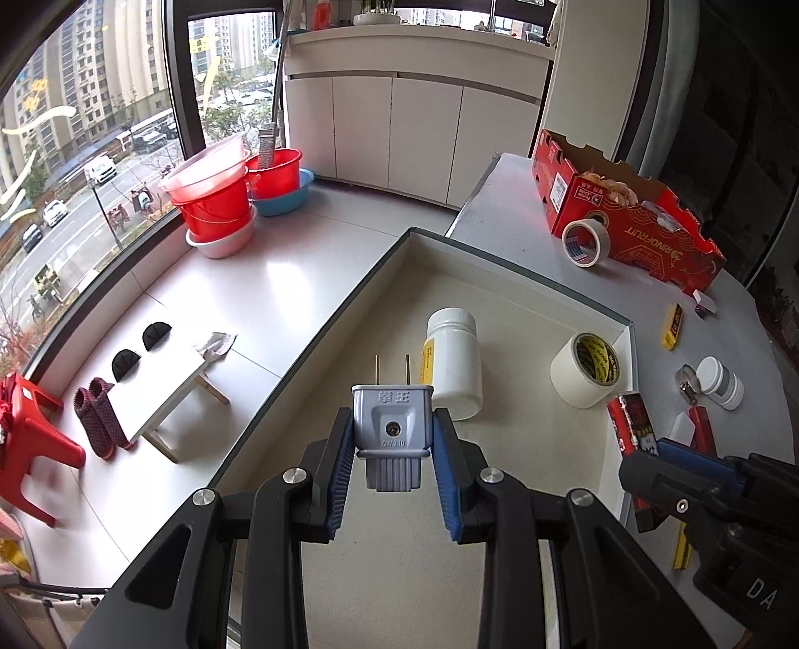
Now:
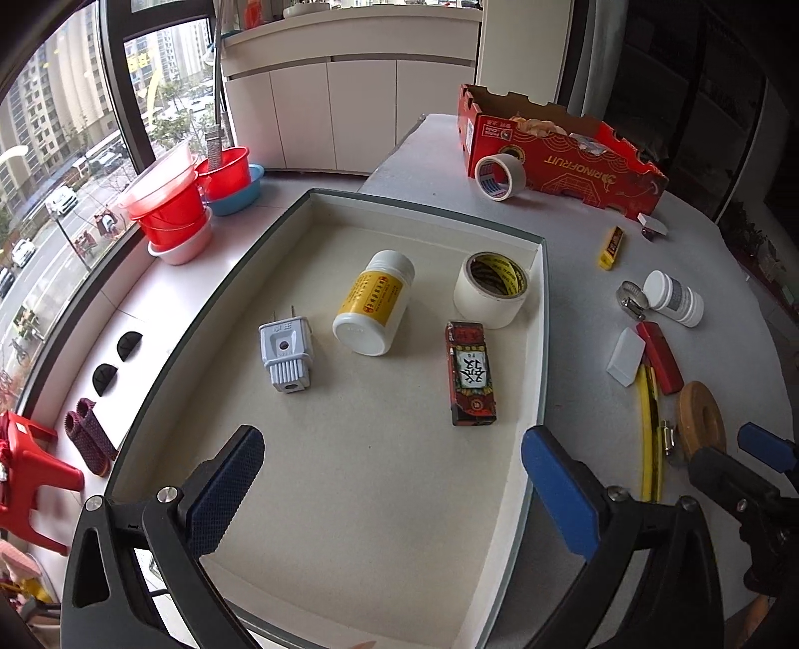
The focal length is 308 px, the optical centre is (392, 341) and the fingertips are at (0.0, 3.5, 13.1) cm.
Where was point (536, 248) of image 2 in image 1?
[622, 330]
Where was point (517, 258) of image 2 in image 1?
[609, 341]
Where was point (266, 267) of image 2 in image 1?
[362, 311]
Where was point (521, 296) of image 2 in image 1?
[614, 384]
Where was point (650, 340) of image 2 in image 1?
[699, 424]
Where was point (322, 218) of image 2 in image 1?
[417, 260]
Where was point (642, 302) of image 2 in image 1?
[696, 387]
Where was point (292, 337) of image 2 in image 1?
[409, 420]
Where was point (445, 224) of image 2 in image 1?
[544, 292]
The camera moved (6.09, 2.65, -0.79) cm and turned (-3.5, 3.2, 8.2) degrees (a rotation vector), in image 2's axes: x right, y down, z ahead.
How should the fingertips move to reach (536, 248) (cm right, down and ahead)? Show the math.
Same point in image 1: (622, 330)
Lens distortion: too large to triangulate
Estimated depth ≈ 22.0 cm
Right of the camera ≈ 11.6 cm
Down from the camera ≈ -7.4 cm
From the fingertips = (right, down, depth) − fingertips = (11.6, -7.4, 22.0) − (0.0, 3.5, 13.1) = (11.6, -10.9, 8.9) cm
Would the fingertips close on that exact spot? no
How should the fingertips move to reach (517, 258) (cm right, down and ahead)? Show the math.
Same point in image 1: (609, 341)
Lens distortion: too large to triangulate
Estimated depth ≈ 23.4 cm
Right of the camera ≈ 10.4 cm
Down from the camera ≈ -6.9 cm
From the fingertips = (right, down, depth) − fingertips = (10.4, -6.9, 23.4) − (0.0, 3.5, 13.1) = (10.4, -10.4, 10.3) cm
Would the fingertips close on that exact spot? no
